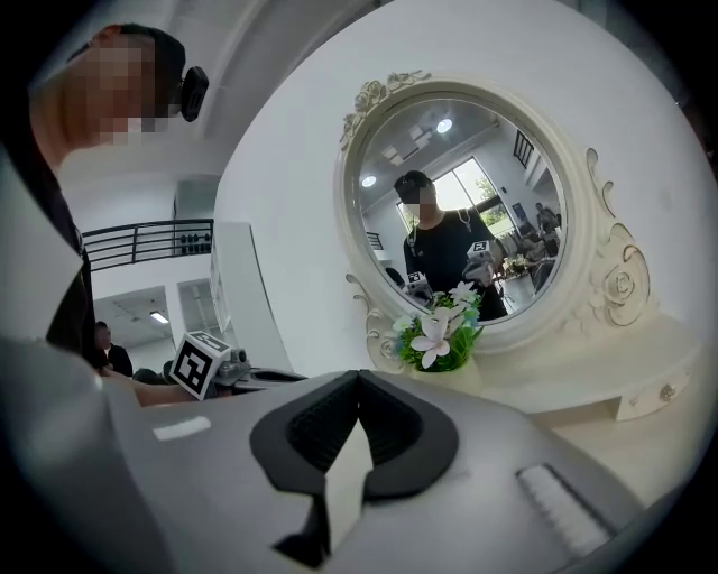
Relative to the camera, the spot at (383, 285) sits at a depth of 16.3 inches.
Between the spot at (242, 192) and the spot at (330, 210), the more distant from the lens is the spot at (242, 192).
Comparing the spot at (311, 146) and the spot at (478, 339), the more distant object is the spot at (311, 146).
